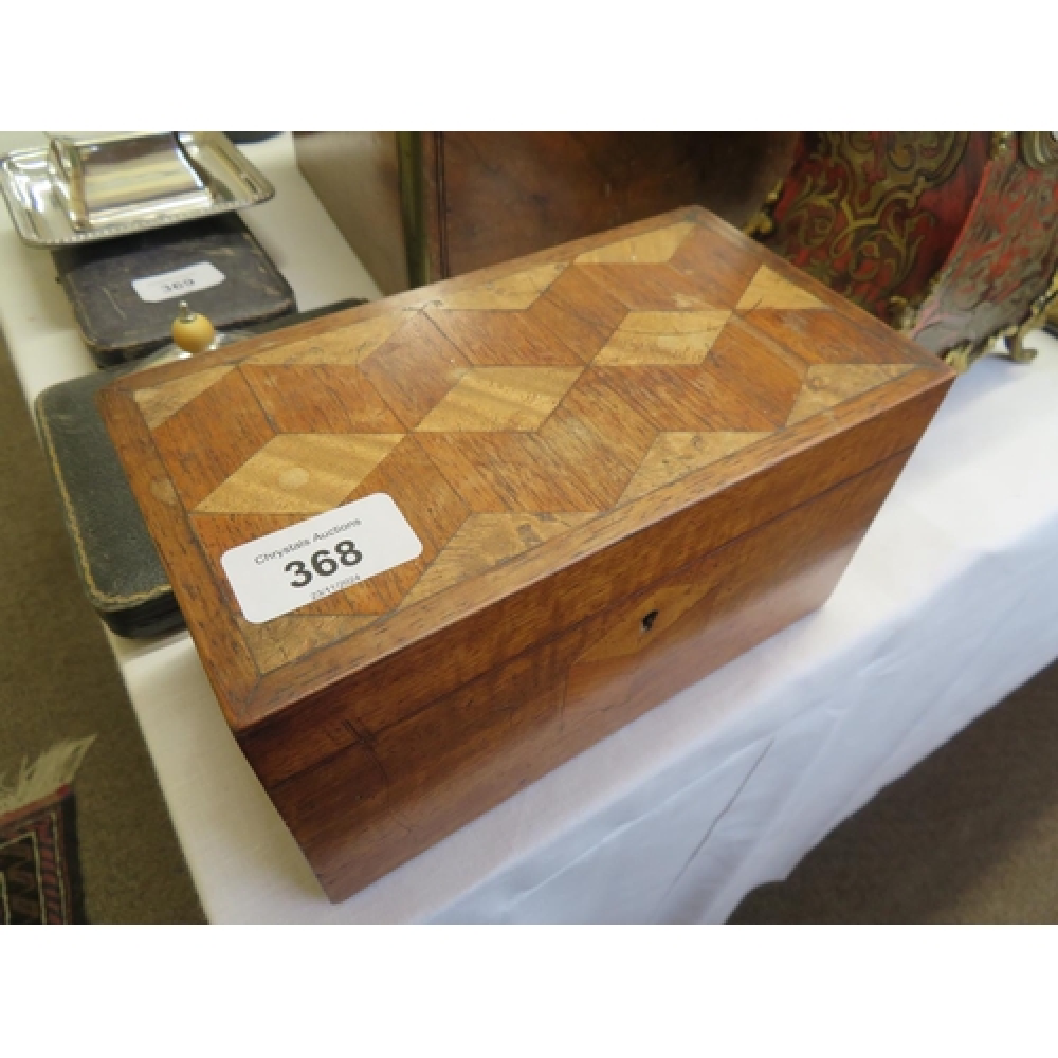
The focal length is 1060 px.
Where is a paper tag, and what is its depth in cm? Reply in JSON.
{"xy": [318, 557], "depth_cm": 26.3}
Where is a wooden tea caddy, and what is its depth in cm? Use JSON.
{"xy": [521, 506], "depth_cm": 27.7}
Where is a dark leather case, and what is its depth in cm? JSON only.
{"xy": [113, 502], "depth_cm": 38.0}
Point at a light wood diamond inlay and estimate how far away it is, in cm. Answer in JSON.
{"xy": [301, 475], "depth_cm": 28.0}
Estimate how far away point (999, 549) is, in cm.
42.8
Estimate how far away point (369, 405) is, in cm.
29.9
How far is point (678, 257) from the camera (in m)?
0.356
